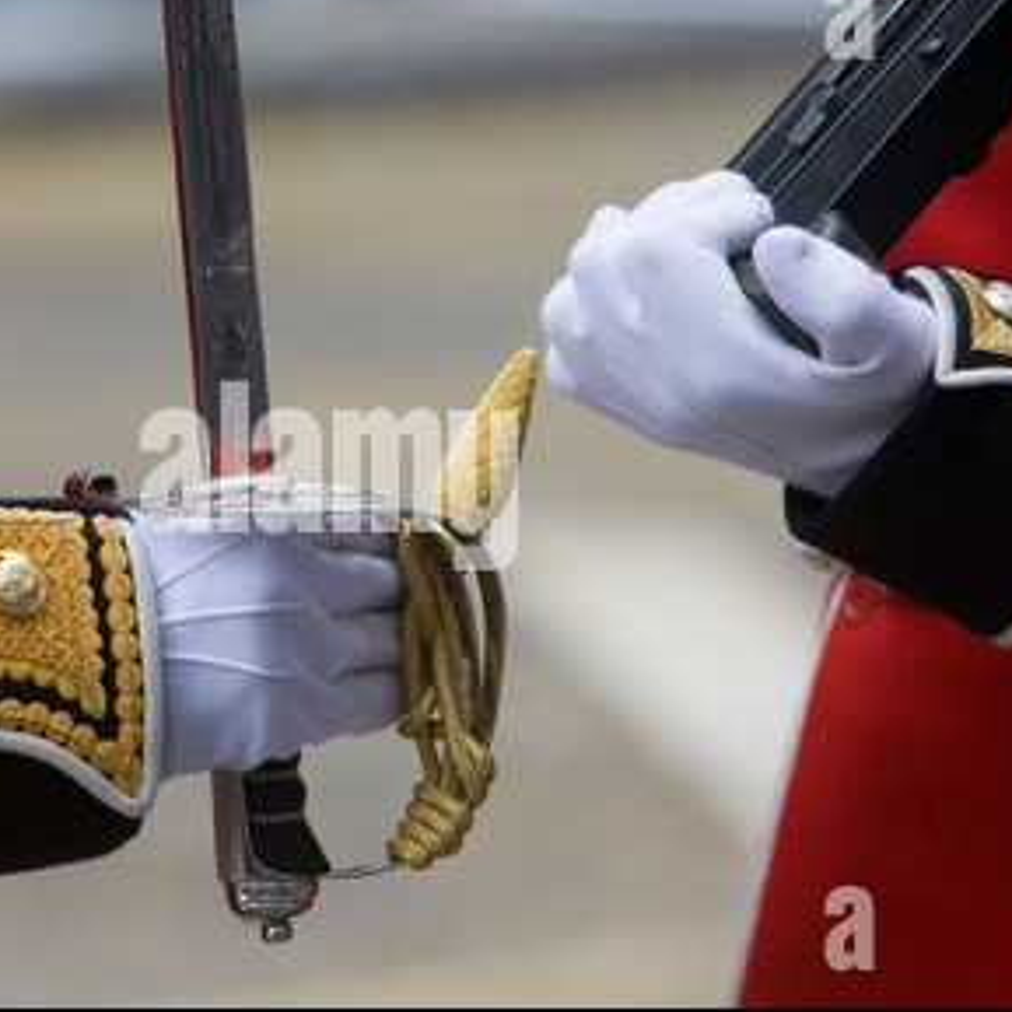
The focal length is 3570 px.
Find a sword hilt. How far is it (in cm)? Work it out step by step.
Location: (267, 845)
Edge pixels: (257, 768), (278, 940)
Apparent size = √((278 − 257)² + (940 − 768)²) = 173 px
Actual size ≈ 5.9 cm
Depth = focal length × actual size / apparent size = 3570 × 5.9 / 173 = 121.8 cm
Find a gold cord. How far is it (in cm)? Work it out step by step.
Location: (453, 632)
Edge pixels: (425, 866), (520, 351)
Apparent size = √((520 − 425)² + (866 − 351)²) = 524 px
Actual size ≈ 17.8 cm
Depth = focal length × actual size / apparent size = 3570 × 17.8 / 524 = 121.3 cm
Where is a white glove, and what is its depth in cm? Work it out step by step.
Location: (723, 348)
Edge pixels: (565, 278), (915, 400)
Apparent size = √((915 − 565)² + (400 − 278)²) = 371 px
Actual size ≈ 12.5 cm
Depth = focal length × actual size / apparent size = 3570 × 12.5 / 371 = 120.3 cm
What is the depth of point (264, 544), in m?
1.191
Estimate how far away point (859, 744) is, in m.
1.399
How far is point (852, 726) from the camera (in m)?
1.403
